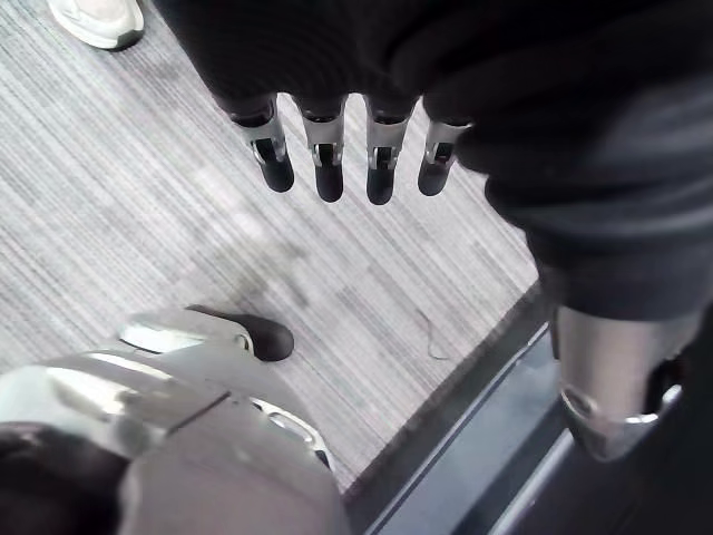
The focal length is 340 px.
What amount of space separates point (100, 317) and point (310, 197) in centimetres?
36.7

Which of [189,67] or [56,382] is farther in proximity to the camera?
[189,67]

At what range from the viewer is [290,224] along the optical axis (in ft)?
1.882

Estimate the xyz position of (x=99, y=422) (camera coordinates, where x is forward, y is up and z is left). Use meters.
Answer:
(0.127, -0.054, 0.100)

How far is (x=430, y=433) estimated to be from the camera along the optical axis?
0.527 m

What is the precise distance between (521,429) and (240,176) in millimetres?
591

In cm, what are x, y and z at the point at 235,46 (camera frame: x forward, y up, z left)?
(6.9, 4.7, 2.7)

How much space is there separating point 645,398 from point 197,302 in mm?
568

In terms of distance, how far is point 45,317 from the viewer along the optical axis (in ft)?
1.615

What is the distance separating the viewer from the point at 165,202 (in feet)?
1.758

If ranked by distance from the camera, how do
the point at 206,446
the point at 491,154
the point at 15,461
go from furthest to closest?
1. the point at 206,446
2. the point at 15,461
3. the point at 491,154

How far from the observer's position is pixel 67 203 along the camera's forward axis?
20.00 inches

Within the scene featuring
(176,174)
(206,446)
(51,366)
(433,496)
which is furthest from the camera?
(176,174)

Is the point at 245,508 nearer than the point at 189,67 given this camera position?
Yes

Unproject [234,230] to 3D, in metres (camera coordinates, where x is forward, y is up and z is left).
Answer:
(0.555, 0.077, 0.216)

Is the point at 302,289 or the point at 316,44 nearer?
the point at 316,44

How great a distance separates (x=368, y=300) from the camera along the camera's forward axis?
593 mm

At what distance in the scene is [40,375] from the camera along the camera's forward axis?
0.505 feet

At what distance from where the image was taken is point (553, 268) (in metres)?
0.067

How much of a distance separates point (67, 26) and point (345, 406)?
0.744m

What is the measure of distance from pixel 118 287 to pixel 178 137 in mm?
252

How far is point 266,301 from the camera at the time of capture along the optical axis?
55.8 centimetres

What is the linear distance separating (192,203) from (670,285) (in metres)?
0.601
